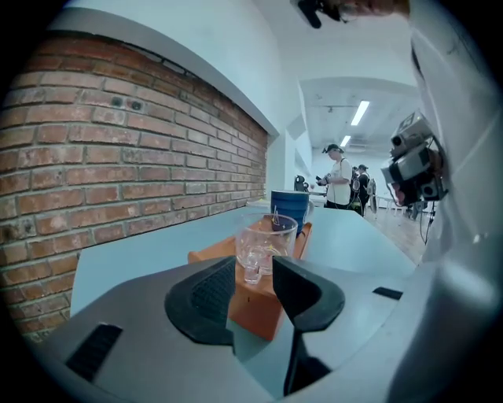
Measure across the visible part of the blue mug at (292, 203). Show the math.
Physical size ~ 5.4 cm
Opposite edges: (283, 215), (303, 192)
Size in pixels = sqrt((303 - 283)**2 + (215 - 192)**2) = 30 px
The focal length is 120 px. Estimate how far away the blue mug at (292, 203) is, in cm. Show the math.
Depth = focal length * physical size / size in pixels = 120 * 5.4 / 30 = 21.6 cm
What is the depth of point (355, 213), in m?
0.707
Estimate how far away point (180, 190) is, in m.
0.435
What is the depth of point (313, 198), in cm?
147.8
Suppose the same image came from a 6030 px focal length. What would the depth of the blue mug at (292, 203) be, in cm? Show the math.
Depth = focal length * physical size / size in pixels = 6030 * 5.4 / 30 = 1085.4 cm
